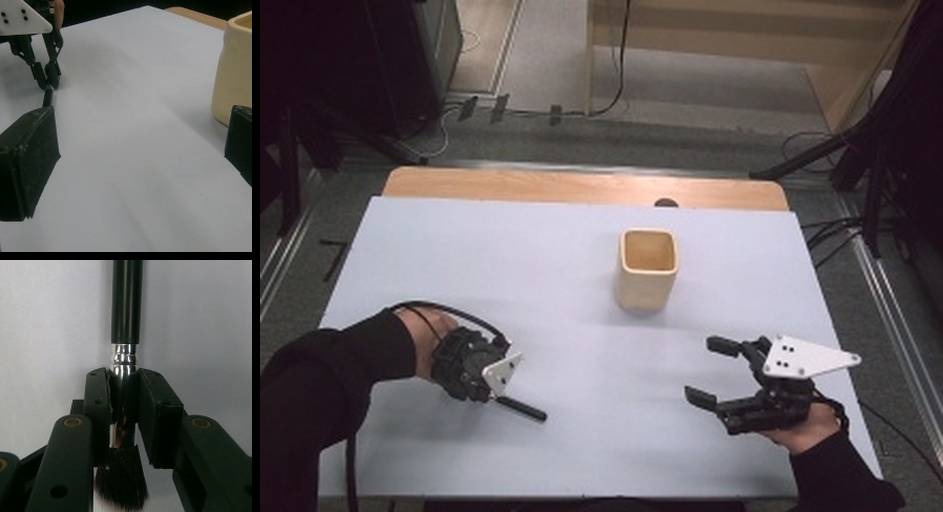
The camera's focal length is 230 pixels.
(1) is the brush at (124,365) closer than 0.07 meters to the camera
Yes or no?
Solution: No
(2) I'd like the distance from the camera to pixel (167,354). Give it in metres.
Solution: 0.105
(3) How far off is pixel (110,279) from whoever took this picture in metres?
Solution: 0.092
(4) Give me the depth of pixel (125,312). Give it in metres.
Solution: 0.083
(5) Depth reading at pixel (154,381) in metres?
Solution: 0.086
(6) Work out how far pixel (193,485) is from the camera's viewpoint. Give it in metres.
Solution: 0.070
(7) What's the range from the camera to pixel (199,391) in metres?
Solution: 0.111
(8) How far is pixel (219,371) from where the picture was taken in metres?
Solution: 0.109
